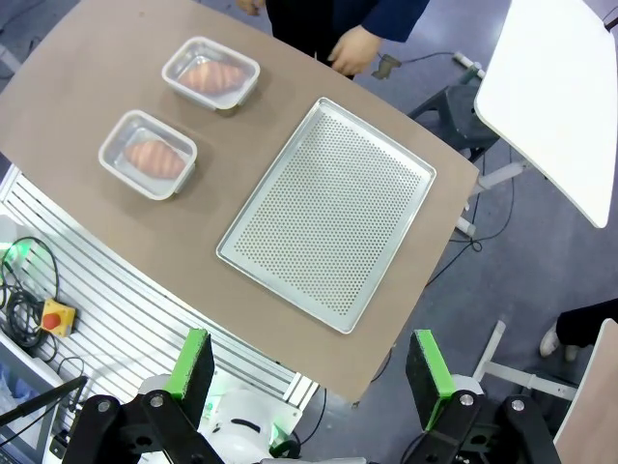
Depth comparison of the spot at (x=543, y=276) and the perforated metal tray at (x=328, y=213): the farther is the spot at (x=543, y=276).
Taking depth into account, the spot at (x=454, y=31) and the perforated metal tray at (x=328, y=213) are 79 inches apart.
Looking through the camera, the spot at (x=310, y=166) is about 28 inches away.
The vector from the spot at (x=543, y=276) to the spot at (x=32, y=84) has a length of 98 inches.
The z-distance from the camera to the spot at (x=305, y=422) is 59 inches.
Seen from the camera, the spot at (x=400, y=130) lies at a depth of 29 inches.
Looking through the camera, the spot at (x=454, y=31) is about 75 inches away.
